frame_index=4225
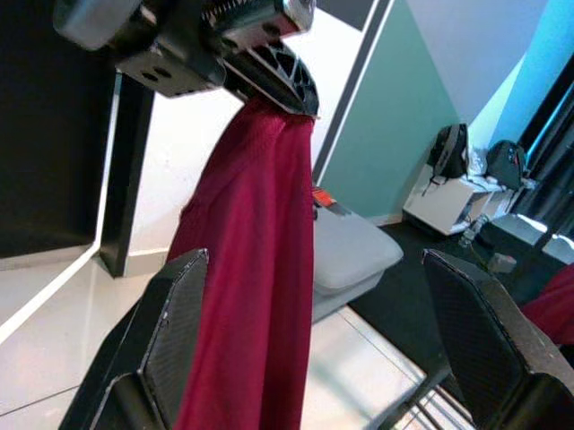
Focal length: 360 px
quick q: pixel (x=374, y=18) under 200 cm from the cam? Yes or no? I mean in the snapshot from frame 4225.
Yes.
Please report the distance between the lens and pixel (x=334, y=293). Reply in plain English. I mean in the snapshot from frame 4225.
The camera is 103.6 cm from pixel (x=334, y=293).
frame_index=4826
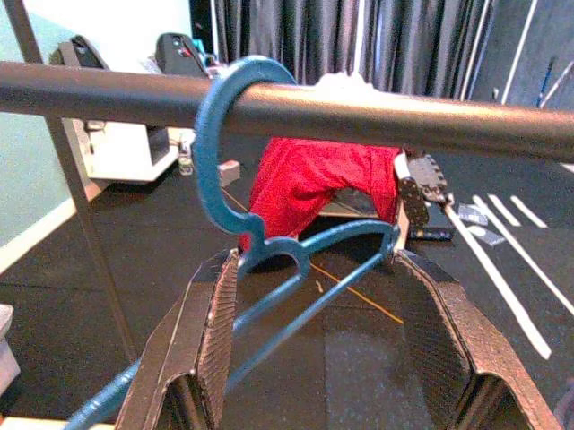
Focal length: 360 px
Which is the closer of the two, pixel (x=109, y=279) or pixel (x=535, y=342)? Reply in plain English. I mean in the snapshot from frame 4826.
Pixel (x=109, y=279), by the look of it.
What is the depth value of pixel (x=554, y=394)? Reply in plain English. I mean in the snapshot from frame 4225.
6.6 cm from the camera.
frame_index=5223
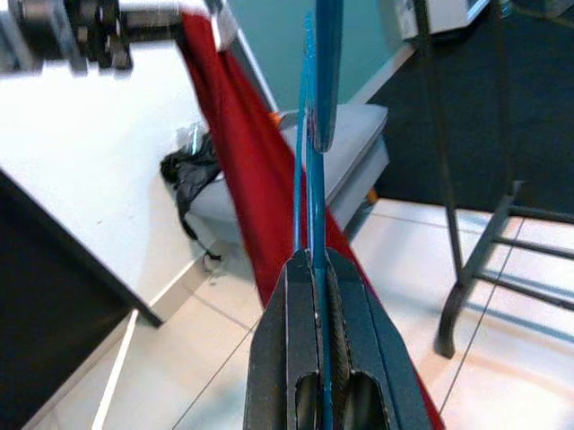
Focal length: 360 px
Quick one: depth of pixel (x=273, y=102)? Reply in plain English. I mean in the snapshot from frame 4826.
Pixel (x=273, y=102) sits about 11.3 cm away.
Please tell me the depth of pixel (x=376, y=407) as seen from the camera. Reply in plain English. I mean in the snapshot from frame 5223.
I'd say 6.5 cm.
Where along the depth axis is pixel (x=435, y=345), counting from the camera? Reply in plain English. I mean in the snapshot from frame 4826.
Depth: 8.1 cm.
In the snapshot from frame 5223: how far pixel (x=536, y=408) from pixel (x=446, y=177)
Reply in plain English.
Close to 45.9 cm.
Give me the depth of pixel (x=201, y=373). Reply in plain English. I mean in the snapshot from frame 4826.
It's about 6.6 cm away.
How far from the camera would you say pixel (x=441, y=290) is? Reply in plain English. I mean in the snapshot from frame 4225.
I'd estimate 9.8 cm.
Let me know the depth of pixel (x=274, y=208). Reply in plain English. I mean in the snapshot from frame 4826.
The camera is 128.2 cm from pixel (x=274, y=208).
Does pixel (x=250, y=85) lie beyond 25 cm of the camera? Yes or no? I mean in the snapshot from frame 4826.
No.
